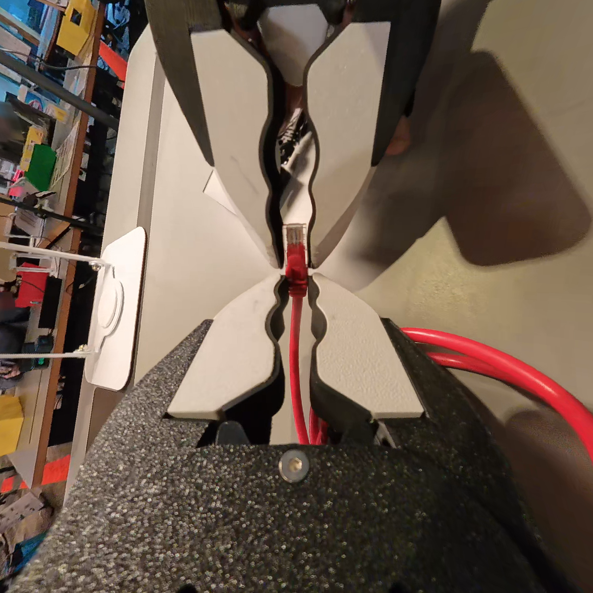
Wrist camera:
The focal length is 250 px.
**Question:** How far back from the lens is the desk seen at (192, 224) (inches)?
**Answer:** Estimated at 11.2 inches.

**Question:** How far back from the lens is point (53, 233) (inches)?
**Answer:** Estimated at 54.6 inches.

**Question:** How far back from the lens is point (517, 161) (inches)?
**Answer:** Estimated at 4.7 inches.

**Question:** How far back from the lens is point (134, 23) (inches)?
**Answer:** Estimated at 65.5 inches.

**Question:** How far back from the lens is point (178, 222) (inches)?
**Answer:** Estimated at 12.0 inches.

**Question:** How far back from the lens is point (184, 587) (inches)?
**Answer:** Estimated at 1.4 inches.

